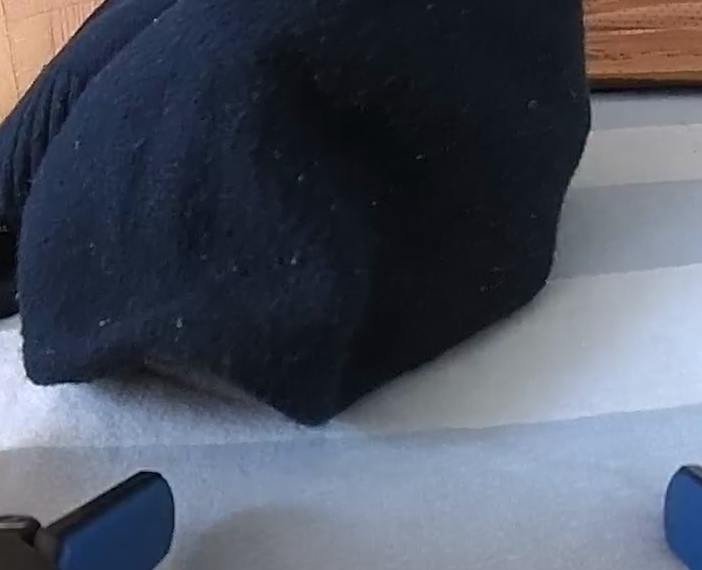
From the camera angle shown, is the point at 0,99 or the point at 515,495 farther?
the point at 0,99

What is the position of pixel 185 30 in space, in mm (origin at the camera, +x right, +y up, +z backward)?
(-38, 58, -160)

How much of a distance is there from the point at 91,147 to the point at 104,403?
0.238 ft

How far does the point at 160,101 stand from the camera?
0.524 ft

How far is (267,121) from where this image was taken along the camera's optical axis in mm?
154

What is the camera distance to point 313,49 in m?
0.155

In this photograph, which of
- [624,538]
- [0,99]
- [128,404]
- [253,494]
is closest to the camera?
[624,538]

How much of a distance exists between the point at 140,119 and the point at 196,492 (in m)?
0.086

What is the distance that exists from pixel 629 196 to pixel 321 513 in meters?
0.170

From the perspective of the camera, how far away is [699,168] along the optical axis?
0.271 m

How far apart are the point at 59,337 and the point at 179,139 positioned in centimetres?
6.3

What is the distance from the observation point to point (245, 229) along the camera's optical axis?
0.520 feet

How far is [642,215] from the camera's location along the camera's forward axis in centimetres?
24.6

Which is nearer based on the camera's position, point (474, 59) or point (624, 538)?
point (624, 538)

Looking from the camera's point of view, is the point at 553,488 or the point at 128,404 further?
the point at 128,404

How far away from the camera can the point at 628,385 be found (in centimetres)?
17.5

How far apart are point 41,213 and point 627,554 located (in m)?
0.158

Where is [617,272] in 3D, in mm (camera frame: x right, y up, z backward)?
(81, 4, -218)

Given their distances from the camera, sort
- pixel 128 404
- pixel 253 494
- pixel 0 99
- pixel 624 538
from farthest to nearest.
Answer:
pixel 0 99
pixel 128 404
pixel 253 494
pixel 624 538

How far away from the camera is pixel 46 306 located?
0.595 ft

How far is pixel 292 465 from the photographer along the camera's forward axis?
17.1 cm

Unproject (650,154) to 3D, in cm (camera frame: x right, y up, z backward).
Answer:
(12.3, 5.5, -28.8)

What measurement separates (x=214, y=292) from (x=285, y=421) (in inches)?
1.65
